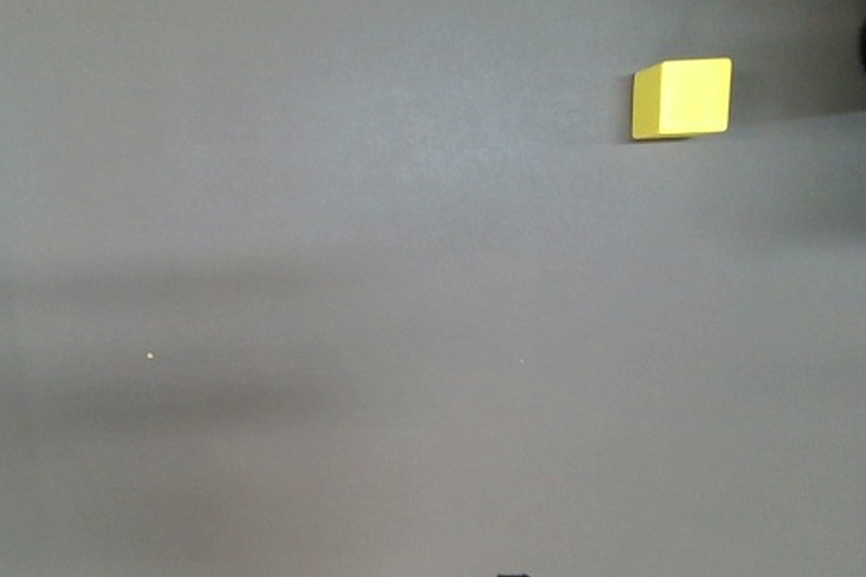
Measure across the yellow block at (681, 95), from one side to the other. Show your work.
True size ≈ 5.2 cm
Edge pixels: (681, 59), (681, 136)
Apparent size = 136 - 59 = 77 px
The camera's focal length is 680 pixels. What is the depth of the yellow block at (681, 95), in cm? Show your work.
Depth = focal length · true size / apparent size = 680 · 5.2 / 77 = 45.9 cm
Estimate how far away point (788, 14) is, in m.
0.507
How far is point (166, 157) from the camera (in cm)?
53.3
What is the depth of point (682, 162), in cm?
53.1
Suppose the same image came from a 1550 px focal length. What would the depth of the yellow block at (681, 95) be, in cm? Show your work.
Depth = focal length · true size / apparent size = 1550 · 5.2 / 77 = 104.7 cm
